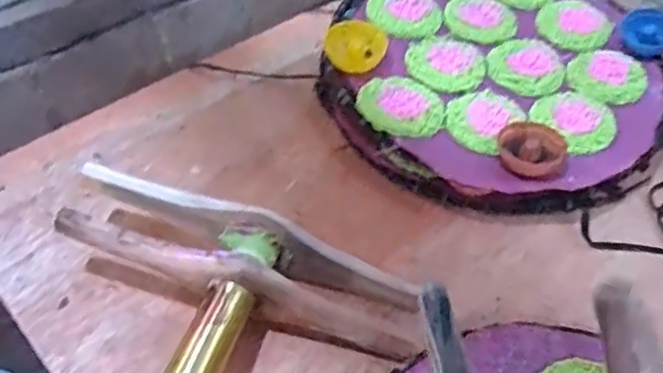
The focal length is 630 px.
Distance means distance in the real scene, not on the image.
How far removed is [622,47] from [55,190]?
0.586 meters

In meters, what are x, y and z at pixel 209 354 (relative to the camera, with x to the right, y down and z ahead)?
(-0.080, 0.112, 0.436)

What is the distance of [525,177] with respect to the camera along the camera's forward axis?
54.1 centimetres

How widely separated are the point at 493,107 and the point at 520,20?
6.17 inches

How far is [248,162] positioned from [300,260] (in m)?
0.131

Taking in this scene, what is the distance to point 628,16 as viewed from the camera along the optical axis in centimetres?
66.1

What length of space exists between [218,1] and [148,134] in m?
0.497

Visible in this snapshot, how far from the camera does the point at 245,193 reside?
0.580 meters

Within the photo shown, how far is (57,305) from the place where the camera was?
1.681 feet

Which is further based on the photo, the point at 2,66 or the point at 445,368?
the point at 2,66

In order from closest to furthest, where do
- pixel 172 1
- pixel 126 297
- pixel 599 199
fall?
pixel 126 297
pixel 599 199
pixel 172 1

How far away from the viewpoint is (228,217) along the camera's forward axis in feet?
1.634

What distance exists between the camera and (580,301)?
0.507m

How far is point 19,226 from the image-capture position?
55.7cm

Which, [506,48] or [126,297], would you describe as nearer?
[126,297]

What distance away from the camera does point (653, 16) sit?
65.4 cm

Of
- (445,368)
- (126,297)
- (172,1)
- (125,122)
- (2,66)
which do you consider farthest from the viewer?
(172,1)

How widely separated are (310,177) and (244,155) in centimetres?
6.9

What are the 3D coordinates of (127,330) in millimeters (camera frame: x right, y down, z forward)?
(-153, 109, 500)

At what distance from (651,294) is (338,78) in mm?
345

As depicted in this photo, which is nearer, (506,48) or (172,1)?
(506,48)

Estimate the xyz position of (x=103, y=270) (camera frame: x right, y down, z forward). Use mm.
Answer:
(-181, 67, 530)

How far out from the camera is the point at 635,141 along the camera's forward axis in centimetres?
56.2
